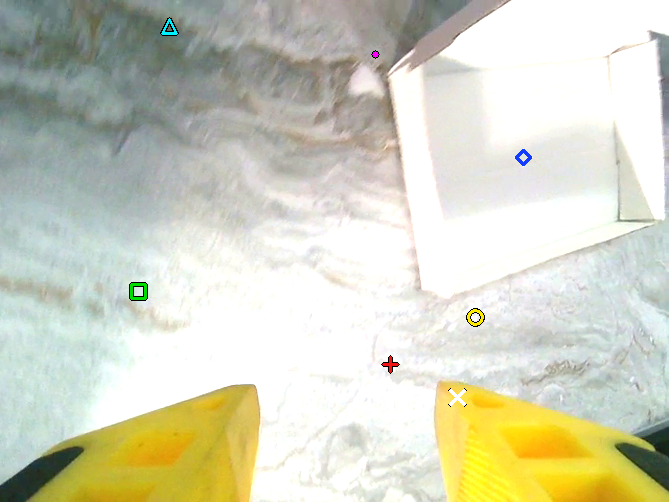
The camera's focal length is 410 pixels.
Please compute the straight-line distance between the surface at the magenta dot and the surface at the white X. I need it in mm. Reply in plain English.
Estimated: 206 millimeters.
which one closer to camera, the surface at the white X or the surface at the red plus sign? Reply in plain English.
The surface at the white X, by the look of it.
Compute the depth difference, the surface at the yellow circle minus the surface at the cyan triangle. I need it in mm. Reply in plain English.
That's about 96 millimeters.
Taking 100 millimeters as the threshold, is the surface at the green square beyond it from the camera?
Yes.
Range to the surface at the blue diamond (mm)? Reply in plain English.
That's 284 millimeters.
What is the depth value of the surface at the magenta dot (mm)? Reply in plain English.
Approximately 231 millimeters.
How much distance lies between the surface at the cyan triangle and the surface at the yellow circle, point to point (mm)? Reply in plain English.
Around 248 millimeters, point to point.
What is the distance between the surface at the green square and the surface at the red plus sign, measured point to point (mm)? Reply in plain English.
The distance is about 154 millimeters.
